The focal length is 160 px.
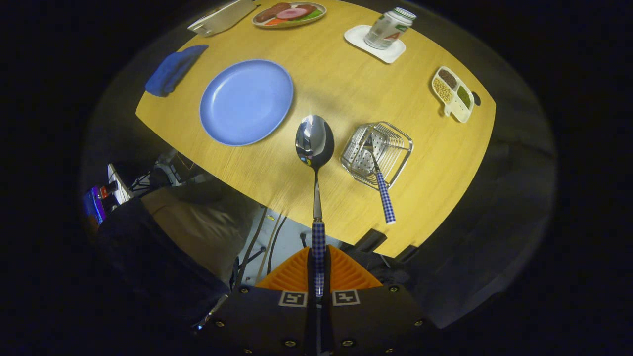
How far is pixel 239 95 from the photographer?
252 millimetres

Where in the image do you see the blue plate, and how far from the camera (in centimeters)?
[246,102], 26.0 centimeters

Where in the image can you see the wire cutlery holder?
[378,153]

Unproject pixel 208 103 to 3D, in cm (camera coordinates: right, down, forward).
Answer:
(-23.9, -19.9, 24.1)

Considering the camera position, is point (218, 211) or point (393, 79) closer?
point (393, 79)

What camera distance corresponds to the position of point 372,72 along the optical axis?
25.2cm

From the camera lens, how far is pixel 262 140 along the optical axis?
0.976ft

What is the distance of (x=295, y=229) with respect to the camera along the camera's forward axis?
1317 mm

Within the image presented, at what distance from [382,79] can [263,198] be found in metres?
0.40

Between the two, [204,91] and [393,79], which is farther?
[393,79]

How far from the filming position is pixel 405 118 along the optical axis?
0.959 feet

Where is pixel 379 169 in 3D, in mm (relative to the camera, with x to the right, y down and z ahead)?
(92, -27, 244)

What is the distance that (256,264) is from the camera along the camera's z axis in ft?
4.68

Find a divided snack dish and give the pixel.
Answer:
(452, 93)

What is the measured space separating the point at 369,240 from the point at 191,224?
44.3cm

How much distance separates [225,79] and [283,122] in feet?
0.60

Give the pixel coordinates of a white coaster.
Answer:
(394, 54)

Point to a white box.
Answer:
(221, 17)

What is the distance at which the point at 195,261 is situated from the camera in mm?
206

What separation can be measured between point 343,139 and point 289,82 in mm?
167

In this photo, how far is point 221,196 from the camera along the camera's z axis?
48.1 cm

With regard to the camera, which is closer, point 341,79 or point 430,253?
point 341,79

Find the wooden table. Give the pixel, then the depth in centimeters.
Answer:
(346, 79), 25.9 centimeters
